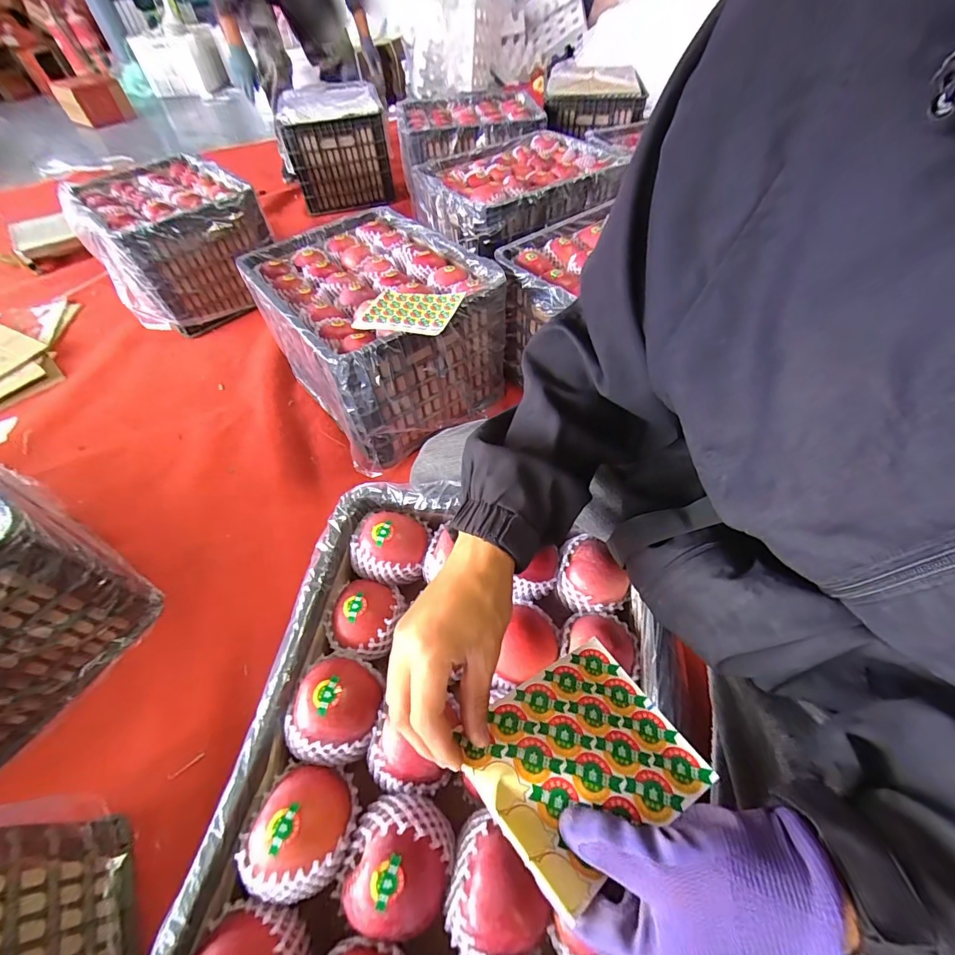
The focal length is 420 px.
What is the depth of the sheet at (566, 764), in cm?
28.6
